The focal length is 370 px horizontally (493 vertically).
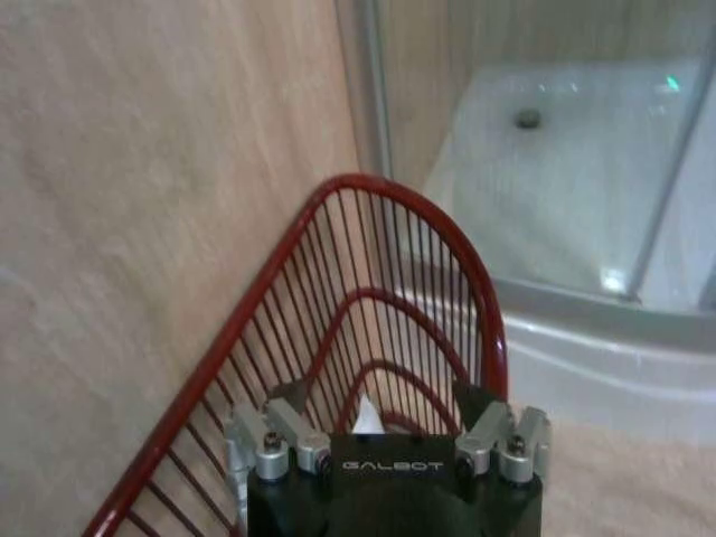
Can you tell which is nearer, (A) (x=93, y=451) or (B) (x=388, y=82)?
(A) (x=93, y=451)

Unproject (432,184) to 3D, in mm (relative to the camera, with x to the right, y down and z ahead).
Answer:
(100, -101, 538)

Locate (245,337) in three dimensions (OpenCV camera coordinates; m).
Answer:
(-0.116, 0.046, 0.355)

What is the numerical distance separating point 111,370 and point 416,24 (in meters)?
0.410

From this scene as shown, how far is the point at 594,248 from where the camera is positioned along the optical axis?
1.614 ft

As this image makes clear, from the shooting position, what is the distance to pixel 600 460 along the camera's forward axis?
1.886 feet

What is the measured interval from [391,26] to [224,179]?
0.259 m

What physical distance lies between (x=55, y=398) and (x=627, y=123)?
55.4 centimetres

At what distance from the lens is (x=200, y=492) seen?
315mm

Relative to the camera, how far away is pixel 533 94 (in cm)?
42.8

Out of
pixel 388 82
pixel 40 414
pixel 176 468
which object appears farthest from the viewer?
pixel 388 82

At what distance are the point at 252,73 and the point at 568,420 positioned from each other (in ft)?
1.984

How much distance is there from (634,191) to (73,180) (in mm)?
551

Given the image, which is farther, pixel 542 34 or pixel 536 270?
pixel 536 270

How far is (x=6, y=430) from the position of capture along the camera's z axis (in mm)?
210

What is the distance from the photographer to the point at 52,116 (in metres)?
0.206

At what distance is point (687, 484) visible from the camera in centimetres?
53.8

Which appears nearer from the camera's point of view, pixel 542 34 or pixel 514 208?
pixel 542 34

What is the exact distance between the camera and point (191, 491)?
1.015 feet

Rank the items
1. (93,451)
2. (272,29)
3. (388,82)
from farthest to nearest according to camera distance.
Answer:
1. (388,82)
2. (272,29)
3. (93,451)

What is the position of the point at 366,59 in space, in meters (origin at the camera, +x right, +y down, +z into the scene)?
(0.002, -0.202, 0.455)

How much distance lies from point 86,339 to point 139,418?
0.220ft

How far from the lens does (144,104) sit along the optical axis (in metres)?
0.251
